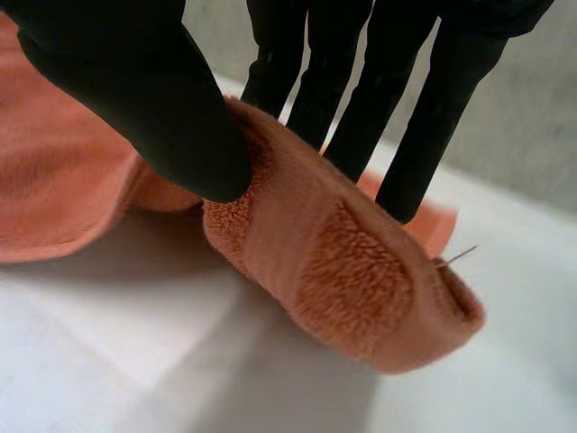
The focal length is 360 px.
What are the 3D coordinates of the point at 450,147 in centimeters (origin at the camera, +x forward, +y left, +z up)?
(56.5, -26.4, 10.6)

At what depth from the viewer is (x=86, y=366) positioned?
167 mm

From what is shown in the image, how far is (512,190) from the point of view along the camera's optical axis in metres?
0.547

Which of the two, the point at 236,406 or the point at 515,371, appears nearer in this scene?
the point at 236,406

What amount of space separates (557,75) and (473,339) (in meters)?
0.431

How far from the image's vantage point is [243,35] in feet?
2.108

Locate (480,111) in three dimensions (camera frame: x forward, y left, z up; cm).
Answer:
(52.9, -29.2, 15.3)

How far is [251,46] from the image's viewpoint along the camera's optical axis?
64.2cm

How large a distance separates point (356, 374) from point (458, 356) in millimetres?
76

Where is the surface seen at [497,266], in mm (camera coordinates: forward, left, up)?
(338, -203, -51)

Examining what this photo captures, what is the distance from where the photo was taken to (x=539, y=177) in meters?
0.527

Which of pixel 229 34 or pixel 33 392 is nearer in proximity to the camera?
pixel 33 392

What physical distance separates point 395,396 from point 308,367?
0.048 meters

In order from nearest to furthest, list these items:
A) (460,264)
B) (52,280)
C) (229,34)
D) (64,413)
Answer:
(64,413)
(52,280)
(460,264)
(229,34)

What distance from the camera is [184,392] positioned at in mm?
166

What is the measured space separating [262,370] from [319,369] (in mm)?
31

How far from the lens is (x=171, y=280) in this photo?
216 millimetres

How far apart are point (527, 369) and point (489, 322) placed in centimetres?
3.9

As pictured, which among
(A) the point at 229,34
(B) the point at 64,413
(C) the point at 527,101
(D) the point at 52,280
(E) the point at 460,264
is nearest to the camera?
(B) the point at 64,413

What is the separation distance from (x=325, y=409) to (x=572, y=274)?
0.325 meters

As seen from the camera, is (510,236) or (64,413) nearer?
(64,413)

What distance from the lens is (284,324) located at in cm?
20.9

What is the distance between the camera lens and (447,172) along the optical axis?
1.813 ft
